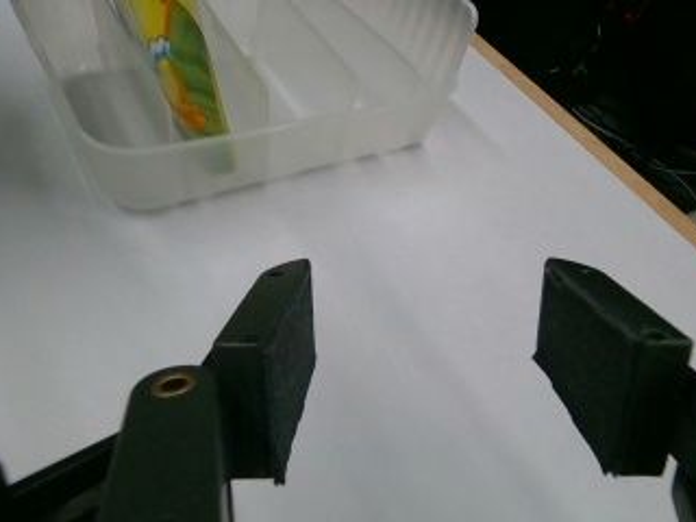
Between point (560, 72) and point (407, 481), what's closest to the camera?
Point (407, 481), it seems.

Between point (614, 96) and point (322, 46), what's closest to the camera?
Point (322, 46), it seems.

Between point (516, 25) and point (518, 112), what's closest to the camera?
Point (518, 112), it seems.

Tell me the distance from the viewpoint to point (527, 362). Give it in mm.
About 251 mm from the camera.

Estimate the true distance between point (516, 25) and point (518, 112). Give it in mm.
I'd say 1236 mm.

